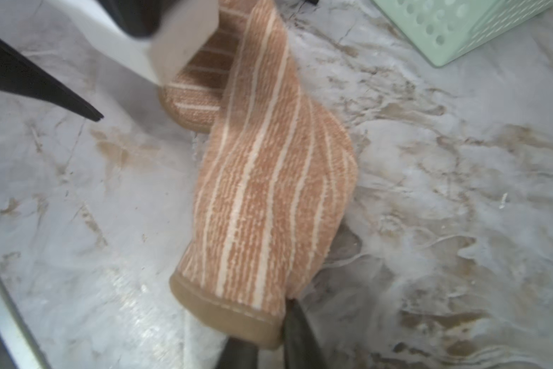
Along the gripper's pointing direction, would the cloth at 278,171 lie beyond a 6 centimetres advance? Reply YES or NO.
Answer:
NO.
My fingers need to get to the mint green perforated basket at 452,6. Left or right, up or down, forward or back, by how much each? Write numbers in words.
Answer:
Sixteen centimetres to the right / twelve centimetres up / nineteen centimetres forward.
For alignment with the cloth at 278,171, how much vertical motion in the tool frame does the gripper need? Write numbers in words.
Answer:
Four centimetres up.
